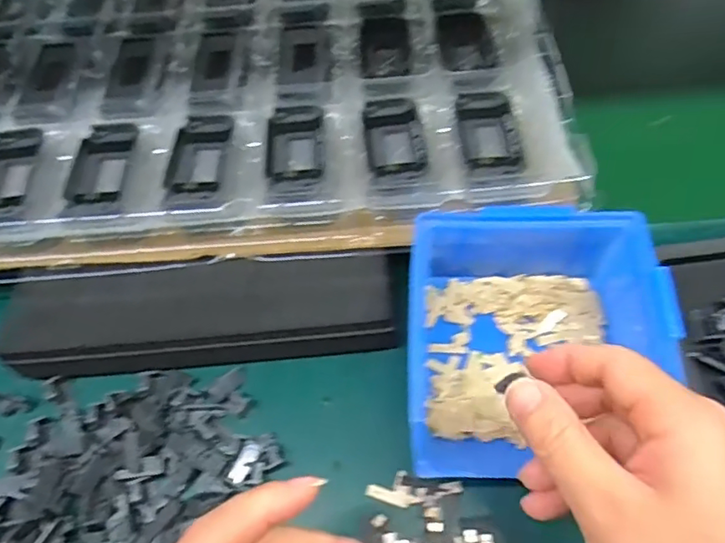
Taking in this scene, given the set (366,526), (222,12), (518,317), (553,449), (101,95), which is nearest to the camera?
(553,449)

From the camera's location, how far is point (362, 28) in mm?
402

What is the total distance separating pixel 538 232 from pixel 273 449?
0.614 ft

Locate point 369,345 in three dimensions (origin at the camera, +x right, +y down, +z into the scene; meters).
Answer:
(0.004, 0.043, 0.320)

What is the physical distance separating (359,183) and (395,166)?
24 mm

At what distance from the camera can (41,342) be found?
313 millimetres

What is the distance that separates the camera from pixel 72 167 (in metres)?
0.350

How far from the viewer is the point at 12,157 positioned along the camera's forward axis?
36.5 cm

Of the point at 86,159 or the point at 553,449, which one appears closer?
the point at 553,449

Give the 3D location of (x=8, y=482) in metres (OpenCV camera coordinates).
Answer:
(-0.186, 0.111, 0.305)

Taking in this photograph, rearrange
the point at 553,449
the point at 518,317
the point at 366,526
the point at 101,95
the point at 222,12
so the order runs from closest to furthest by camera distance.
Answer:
the point at 553,449
the point at 366,526
the point at 518,317
the point at 101,95
the point at 222,12

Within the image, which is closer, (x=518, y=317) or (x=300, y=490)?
(x=300, y=490)

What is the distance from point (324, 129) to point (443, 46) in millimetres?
111

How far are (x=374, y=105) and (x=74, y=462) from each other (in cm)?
26.9

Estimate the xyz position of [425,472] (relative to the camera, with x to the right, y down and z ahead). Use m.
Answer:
(0.029, 0.094, 0.257)

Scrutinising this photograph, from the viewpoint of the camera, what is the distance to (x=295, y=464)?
0.302 m

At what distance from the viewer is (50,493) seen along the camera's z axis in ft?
0.973

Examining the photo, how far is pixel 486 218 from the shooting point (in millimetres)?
298

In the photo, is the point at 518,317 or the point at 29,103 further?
the point at 29,103

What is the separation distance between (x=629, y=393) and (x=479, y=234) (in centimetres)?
13.0

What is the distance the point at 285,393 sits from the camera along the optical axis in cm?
32.5

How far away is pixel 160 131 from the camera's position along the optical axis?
0.358 m

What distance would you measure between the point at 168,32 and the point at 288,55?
0.094 m
